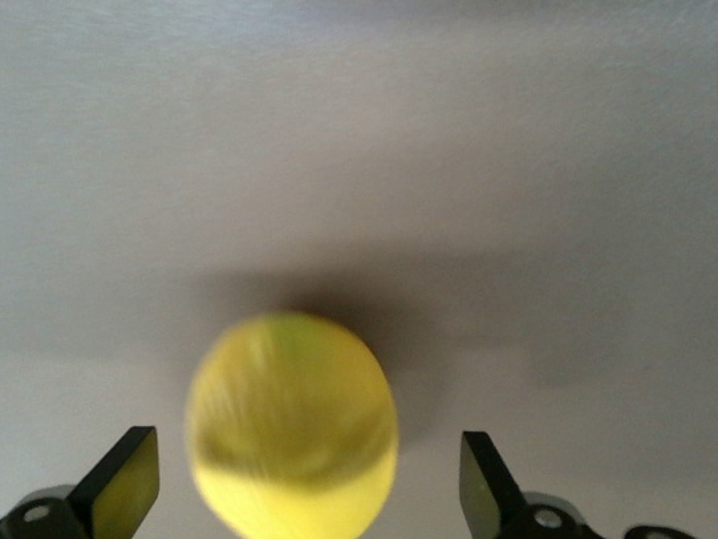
In this picture, how far from the camera is the spot at (125, 497)?
=> 12.7 cm
How far away from the viewer does the spot at (538, 454) sit?
=> 20.4 cm
How far do you reckon the lemon @ (292, 450) is from the spot at (275, 11)?
=> 11.3 cm
